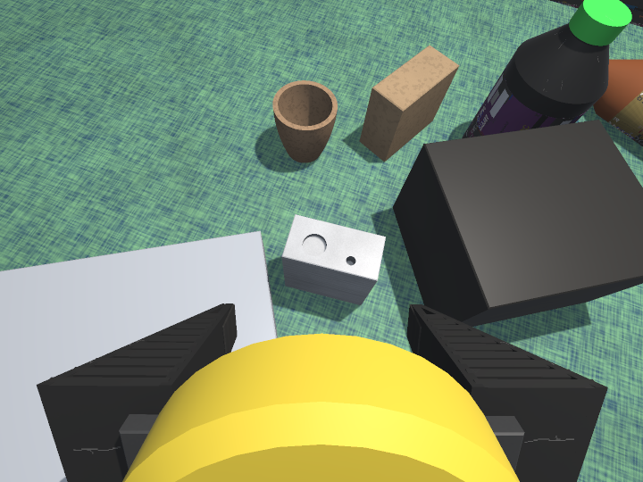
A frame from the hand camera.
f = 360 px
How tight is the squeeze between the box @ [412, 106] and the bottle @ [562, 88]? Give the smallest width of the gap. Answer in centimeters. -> 3
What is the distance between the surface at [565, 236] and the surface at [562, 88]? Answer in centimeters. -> 11
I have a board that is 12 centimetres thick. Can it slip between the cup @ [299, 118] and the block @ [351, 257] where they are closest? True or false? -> false
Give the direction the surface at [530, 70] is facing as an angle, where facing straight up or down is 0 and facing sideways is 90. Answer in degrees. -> 53
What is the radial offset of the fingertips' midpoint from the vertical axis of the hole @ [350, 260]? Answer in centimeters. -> 5
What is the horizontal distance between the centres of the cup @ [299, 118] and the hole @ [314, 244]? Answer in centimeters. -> 13
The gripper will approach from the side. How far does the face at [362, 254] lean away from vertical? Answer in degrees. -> 90
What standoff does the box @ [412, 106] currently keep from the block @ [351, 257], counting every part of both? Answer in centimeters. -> 11
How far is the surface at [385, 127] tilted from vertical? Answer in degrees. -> 0
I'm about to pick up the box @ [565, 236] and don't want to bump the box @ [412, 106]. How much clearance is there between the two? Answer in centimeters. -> 5
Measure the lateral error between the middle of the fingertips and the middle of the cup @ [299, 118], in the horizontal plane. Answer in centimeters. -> 19
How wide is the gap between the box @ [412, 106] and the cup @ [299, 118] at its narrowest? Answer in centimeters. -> 3
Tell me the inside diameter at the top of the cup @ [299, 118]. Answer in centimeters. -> 4
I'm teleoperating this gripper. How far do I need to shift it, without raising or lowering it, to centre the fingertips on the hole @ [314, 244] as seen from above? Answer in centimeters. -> 6
